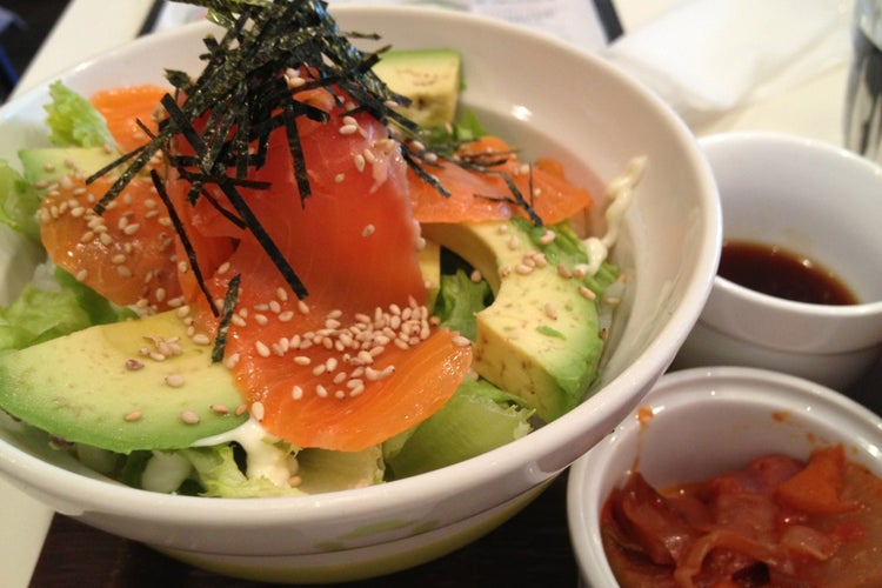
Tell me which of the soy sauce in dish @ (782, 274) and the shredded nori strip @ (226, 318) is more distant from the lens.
soy sauce in dish
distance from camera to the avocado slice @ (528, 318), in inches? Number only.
9.8
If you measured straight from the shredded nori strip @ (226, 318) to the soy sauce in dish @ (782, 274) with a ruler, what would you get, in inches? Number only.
7.2
